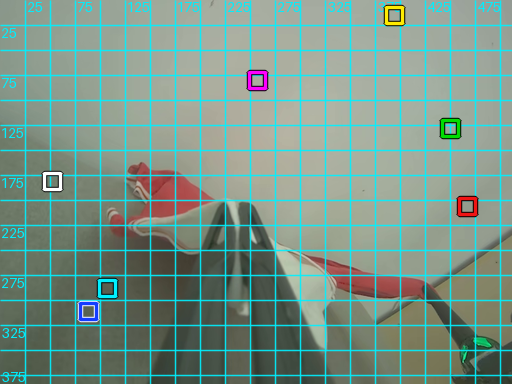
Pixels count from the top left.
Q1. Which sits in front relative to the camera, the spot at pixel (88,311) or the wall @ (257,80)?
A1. The spot at pixel (88,311) sits closer.

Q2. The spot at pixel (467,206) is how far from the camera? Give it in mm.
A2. Estimated at 934mm.

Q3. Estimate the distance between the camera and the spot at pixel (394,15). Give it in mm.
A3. It's roughly 474mm from the lens.

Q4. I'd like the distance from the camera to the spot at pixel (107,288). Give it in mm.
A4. I'd say 184mm.

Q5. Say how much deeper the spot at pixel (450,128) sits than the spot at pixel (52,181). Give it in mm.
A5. Around 468mm deeper.

